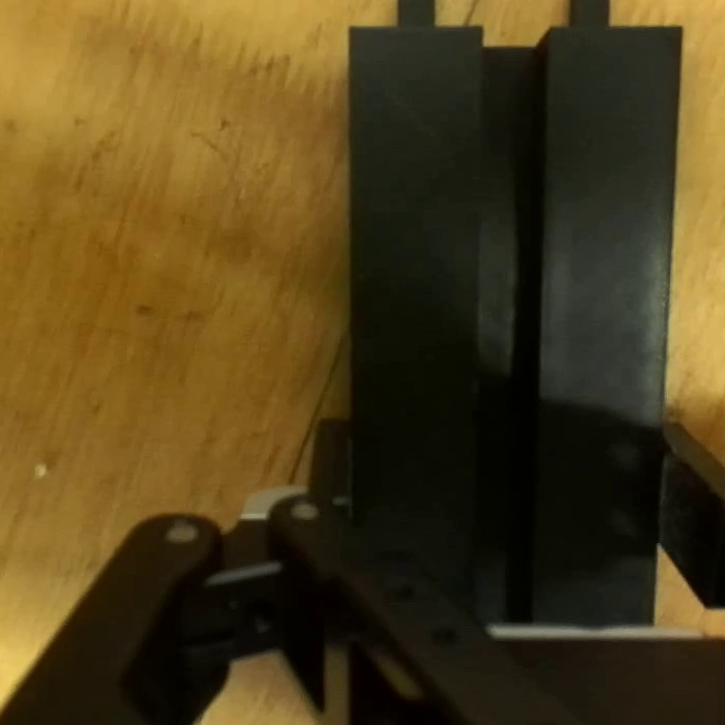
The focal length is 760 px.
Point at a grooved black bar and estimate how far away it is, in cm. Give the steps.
Position in the image: (611, 66)
Edges: (540, 324), (666, 326)
Span in pixels = √((666 − 540)² + (326 − 324)²) = 126 px
True span ≈ 2.5 cm
Distance from the camera = focal length × true span ÷ span in pixels = 760 × 2.5 ÷ 126 = 15.1 cm
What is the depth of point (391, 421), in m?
0.153
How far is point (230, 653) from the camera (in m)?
0.116
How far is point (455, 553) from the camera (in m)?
0.158
